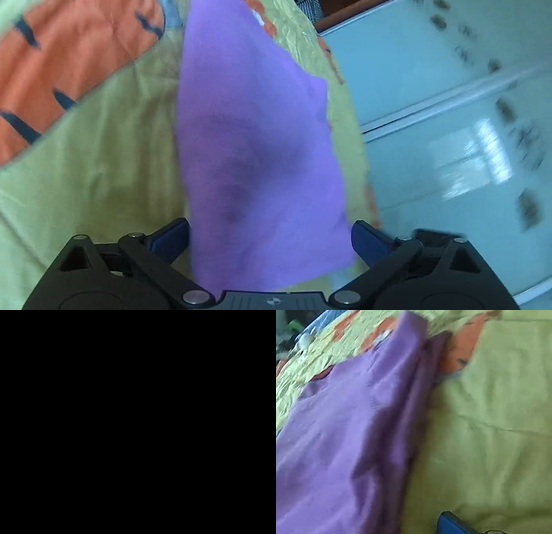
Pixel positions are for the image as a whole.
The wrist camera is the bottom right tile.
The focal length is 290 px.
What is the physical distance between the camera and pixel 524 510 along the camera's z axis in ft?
0.40

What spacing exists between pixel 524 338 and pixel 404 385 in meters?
0.10

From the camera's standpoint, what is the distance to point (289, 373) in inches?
31.51

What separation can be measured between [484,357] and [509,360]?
27 mm

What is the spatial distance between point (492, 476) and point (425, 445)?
65 millimetres

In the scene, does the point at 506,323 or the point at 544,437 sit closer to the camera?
the point at 544,437

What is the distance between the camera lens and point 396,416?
0.722 ft

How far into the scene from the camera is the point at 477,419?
7.21 inches

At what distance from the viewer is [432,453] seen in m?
0.19

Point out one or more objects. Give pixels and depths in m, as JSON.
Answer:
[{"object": "bedsheet", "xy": [550, 404], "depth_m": 0.150}]

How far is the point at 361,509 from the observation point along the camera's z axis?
17.1cm

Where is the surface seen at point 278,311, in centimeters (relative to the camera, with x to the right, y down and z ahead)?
(-142.2, -126.1, 279.1)

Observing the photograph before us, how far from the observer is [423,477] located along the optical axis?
182 mm

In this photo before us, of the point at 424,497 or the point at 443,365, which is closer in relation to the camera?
the point at 424,497

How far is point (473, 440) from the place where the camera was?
0.17 metres

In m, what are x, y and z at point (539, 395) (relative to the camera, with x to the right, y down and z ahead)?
(0.075, -0.017, 0.160)

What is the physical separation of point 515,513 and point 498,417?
0.06 metres
